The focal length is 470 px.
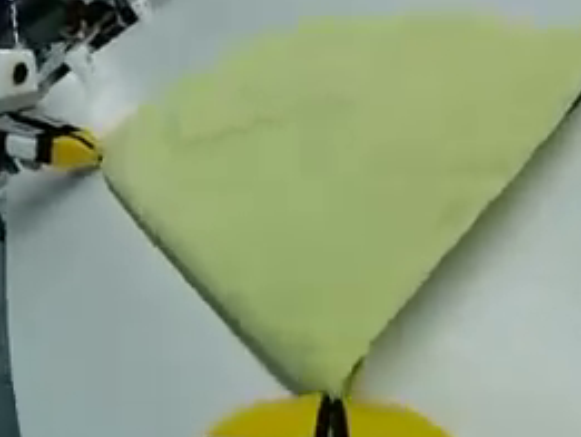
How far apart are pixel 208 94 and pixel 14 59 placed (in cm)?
21.9

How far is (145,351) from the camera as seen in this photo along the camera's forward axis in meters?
0.19

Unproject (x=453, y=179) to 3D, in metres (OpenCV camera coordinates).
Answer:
(0.056, -0.013, 0.156)

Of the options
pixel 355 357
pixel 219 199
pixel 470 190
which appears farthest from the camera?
pixel 219 199

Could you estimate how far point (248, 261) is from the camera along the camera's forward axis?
0.18m

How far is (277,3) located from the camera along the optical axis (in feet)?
1.92

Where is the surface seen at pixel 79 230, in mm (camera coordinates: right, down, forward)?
(-164, 12, 339)

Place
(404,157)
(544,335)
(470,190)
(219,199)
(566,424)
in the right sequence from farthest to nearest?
1. (219,199)
2. (404,157)
3. (470,190)
4. (544,335)
5. (566,424)

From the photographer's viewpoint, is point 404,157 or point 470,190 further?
point 404,157

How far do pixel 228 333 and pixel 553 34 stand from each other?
0.21 metres

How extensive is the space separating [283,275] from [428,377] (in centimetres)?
6.7

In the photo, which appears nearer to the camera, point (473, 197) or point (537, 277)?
point (537, 277)

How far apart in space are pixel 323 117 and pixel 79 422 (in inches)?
7.54

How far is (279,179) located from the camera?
0.712 ft

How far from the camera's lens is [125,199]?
32.4cm

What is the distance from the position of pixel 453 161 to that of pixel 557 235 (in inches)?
1.94

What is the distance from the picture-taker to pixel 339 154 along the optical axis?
8.09 inches

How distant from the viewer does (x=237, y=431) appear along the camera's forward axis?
0.09 meters

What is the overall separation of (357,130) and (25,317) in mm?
249

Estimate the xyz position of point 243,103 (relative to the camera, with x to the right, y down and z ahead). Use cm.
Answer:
(-3.5, -8.3, 33.5)

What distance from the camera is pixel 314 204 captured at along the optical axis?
0.19 metres

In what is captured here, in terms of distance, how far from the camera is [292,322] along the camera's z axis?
0.15 metres

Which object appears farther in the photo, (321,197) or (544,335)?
(321,197)
